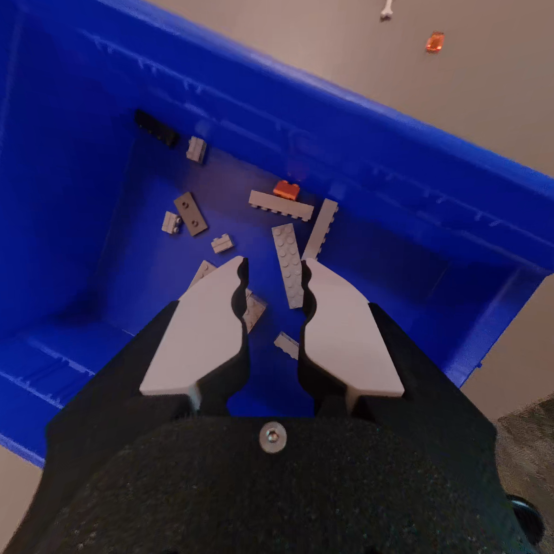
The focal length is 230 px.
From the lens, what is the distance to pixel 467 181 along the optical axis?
83mm

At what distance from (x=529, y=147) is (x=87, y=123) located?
0.291 meters

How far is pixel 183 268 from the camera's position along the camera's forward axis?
200mm

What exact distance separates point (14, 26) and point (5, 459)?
0.426 meters

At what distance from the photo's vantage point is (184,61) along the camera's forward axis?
0.092 metres

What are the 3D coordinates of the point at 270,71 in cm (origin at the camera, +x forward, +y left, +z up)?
(7.7, 0.2, 6.8)

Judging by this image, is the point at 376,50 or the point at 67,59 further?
the point at 376,50

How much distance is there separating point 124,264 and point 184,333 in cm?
17.0

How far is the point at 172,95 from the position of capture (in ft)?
0.410

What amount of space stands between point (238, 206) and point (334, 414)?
162mm

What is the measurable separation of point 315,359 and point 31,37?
0.199 metres

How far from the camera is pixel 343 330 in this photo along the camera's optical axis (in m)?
0.080

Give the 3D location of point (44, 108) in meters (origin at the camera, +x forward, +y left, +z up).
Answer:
(0.131, 0.131, 0.095)

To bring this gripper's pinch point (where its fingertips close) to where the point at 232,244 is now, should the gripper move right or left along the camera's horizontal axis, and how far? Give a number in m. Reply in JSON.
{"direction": "left", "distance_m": 0.034}

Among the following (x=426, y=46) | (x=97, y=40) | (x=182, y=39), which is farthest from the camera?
(x=426, y=46)

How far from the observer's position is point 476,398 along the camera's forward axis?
0.184 metres

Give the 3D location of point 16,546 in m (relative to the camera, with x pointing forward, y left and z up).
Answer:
(0.038, 0.043, -0.045)

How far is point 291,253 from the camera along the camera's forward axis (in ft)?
0.571

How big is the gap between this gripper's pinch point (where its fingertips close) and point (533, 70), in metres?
0.202

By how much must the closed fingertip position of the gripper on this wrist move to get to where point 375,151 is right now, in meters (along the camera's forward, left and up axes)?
(-0.054, -0.039, 0.039)

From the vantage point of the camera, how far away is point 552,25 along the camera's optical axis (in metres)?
0.141

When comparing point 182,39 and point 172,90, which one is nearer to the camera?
point 182,39

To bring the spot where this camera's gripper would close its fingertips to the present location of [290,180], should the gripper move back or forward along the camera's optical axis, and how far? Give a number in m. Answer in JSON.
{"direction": "forward", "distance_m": 0.025}

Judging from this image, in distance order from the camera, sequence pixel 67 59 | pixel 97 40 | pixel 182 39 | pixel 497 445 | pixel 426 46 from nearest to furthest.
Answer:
pixel 182 39 → pixel 97 40 → pixel 67 59 → pixel 426 46 → pixel 497 445

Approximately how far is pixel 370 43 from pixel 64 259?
27.2cm

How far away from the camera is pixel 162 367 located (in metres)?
0.067

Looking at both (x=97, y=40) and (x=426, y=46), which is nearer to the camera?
(x=97, y=40)
